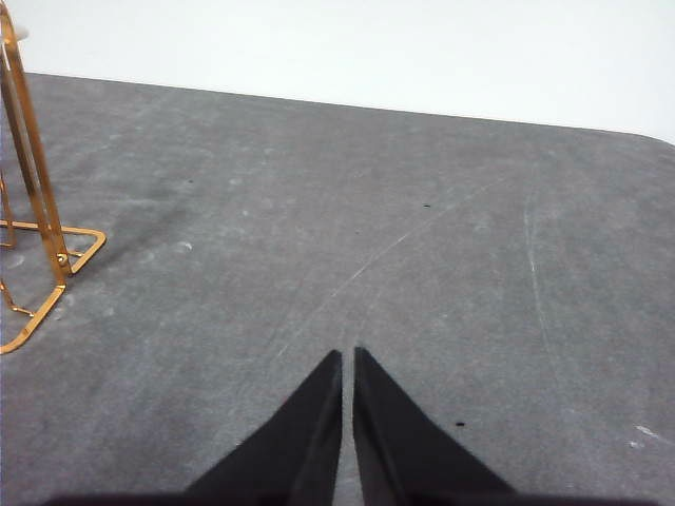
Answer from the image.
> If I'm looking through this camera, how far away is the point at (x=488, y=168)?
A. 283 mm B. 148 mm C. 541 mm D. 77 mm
C.
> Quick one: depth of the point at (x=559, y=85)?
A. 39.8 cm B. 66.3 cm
B.
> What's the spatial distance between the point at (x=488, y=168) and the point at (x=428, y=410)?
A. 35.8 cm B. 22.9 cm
A.
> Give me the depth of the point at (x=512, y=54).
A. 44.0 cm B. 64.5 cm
B.
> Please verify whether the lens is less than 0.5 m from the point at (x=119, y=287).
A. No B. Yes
B.
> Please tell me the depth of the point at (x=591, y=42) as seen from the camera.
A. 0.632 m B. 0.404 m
A.
